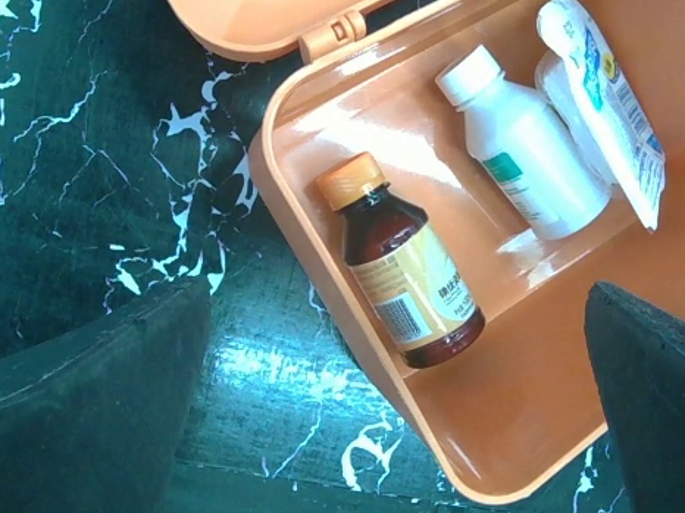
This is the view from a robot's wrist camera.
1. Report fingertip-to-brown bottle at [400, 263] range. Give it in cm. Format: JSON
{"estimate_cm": 12.9}
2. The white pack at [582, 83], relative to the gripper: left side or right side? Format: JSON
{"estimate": "right"}
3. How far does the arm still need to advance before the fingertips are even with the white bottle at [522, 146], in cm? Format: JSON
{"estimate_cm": 13.3}
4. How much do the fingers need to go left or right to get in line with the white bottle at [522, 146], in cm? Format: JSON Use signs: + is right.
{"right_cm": 5.7}
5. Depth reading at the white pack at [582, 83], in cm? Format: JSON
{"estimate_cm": 27.9}
